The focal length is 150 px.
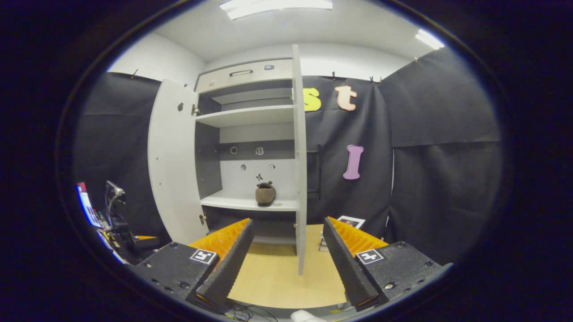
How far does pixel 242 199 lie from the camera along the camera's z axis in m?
0.67

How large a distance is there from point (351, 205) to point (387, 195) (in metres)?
0.35

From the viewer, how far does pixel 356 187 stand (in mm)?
1017

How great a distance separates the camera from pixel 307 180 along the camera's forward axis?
3.481ft

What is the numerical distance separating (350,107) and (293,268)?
1.27 meters

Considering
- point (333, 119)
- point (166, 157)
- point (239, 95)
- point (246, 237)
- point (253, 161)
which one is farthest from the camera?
point (333, 119)

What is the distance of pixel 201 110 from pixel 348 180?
1121 mm

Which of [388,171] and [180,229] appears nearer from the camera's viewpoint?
[180,229]

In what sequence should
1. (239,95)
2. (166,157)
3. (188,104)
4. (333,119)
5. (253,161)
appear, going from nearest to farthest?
(166,157), (188,104), (239,95), (253,161), (333,119)

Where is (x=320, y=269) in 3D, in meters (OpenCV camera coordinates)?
(0.150, 0.532, 0.454)

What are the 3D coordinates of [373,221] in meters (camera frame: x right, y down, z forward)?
(0.767, 0.578, 1.001)

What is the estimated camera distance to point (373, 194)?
0.99 m

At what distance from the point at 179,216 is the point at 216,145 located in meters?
0.54

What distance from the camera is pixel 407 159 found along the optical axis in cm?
75.2

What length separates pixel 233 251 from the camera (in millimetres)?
81

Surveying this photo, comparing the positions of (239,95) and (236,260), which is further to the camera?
(239,95)

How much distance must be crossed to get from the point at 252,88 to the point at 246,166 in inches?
20.07

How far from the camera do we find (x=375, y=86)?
0.95 metres

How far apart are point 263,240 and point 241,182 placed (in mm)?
433

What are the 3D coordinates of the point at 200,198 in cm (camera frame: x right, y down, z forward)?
(-43.3, 19.6, 59.8)

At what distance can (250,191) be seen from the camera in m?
0.81

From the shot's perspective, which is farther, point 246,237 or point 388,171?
point 388,171

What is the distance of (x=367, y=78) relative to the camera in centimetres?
98.0
